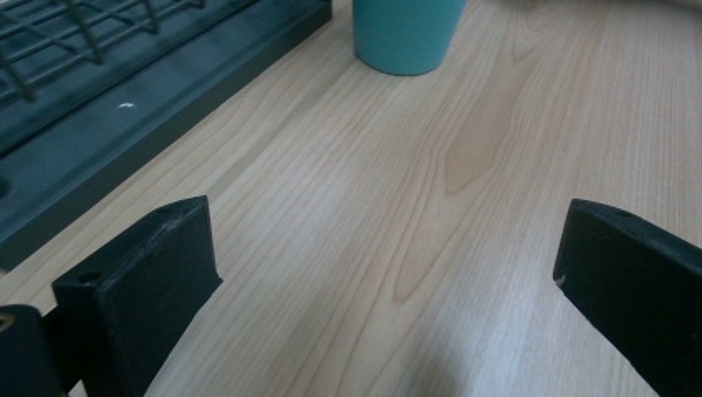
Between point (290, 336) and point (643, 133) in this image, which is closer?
point (290, 336)

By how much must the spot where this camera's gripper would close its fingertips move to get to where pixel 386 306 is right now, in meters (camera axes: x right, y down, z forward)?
(0.003, 0.034, 0.022)

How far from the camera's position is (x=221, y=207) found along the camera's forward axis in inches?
6.14

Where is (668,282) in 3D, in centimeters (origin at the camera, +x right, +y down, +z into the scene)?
(5.8, 1.5, 6.4)

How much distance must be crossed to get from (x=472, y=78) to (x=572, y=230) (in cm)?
16.1

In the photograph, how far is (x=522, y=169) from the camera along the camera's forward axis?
17.8 cm

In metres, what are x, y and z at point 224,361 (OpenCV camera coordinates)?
(-0.042, 0.055, 0.120)

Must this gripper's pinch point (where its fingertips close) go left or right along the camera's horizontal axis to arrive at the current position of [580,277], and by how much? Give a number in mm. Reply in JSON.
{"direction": "right", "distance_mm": 43}

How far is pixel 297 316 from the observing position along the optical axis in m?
0.13

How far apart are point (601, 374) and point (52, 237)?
0.21m

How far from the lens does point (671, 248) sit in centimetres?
6.5

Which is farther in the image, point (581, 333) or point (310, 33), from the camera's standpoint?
point (310, 33)

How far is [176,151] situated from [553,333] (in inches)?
7.09

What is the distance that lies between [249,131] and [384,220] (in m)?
0.09

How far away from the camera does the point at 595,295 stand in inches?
3.14

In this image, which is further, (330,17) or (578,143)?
(330,17)

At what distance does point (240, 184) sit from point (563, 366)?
14.6 cm

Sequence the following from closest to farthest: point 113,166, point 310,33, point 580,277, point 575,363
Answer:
point 580,277
point 575,363
point 113,166
point 310,33

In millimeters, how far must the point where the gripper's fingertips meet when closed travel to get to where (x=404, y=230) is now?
44

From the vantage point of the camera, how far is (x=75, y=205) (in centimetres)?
14.5

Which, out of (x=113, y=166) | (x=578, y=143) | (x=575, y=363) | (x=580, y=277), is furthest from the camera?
(x=578, y=143)

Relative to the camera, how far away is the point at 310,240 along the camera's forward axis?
14.9cm

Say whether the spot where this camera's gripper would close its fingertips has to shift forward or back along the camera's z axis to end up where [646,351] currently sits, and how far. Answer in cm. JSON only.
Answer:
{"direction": "back", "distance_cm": 4.2}

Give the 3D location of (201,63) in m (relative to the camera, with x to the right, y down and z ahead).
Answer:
(-0.077, -0.070, 0.187)

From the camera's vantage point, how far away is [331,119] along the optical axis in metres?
0.19

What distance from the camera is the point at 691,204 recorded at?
0.17 metres
